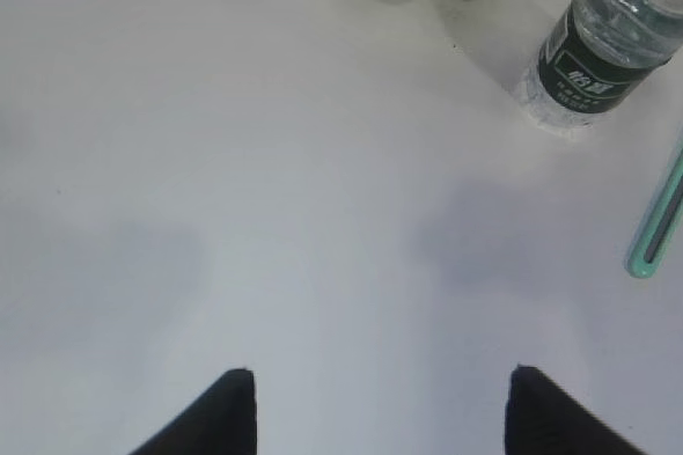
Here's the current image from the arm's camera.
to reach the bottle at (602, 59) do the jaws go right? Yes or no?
yes
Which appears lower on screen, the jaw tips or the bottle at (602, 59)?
the jaw tips
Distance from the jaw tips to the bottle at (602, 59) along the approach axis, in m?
0.209 m
